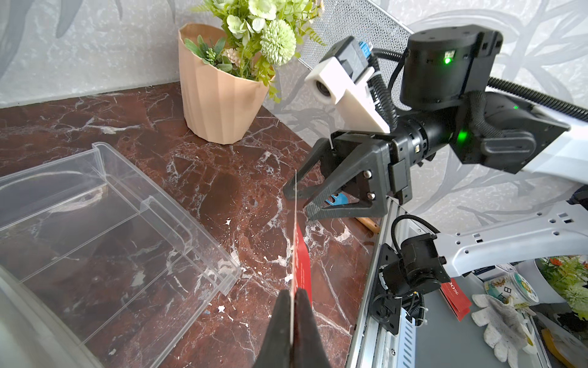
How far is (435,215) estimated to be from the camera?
69.6 cm

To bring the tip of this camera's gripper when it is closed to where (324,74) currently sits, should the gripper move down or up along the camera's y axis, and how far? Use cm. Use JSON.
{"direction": "up", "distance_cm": 13.6}

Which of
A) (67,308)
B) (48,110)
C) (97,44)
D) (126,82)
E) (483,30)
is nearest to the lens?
(483,30)

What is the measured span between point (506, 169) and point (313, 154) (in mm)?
204

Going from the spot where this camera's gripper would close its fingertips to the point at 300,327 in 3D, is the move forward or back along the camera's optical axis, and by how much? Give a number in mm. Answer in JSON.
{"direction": "back", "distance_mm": 25}

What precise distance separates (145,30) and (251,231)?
51.2 cm

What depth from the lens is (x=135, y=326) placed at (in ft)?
0.873

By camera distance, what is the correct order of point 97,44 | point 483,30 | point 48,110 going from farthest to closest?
1. point 97,44
2. point 48,110
3. point 483,30

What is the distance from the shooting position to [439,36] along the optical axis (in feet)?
0.616

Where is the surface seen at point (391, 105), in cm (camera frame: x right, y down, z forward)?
(9.5, -7.0, 19.8)

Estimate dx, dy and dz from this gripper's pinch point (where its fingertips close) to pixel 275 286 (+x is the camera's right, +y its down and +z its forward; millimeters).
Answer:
(-32, 126, 281)

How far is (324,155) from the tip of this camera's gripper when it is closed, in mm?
170

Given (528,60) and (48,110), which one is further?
(528,60)

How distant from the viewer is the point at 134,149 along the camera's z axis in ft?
1.355

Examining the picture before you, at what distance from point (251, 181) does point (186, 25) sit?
329mm

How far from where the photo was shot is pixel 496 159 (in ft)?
0.692

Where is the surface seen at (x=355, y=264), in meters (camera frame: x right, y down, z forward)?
(0.148, 0.182, 0.490)

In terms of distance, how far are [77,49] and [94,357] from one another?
0.512 meters

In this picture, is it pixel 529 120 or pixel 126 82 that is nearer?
pixel 529 120

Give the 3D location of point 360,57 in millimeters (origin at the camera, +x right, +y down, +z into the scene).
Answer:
(61, -105, 184)

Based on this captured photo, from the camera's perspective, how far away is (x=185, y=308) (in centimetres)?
30.0

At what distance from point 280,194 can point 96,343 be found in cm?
37.3

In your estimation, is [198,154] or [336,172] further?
[198,154]

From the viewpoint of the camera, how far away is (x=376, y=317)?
412mm

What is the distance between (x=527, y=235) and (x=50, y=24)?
86.2 cm

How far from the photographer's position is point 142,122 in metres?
0.460

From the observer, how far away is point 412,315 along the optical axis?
0.471 m
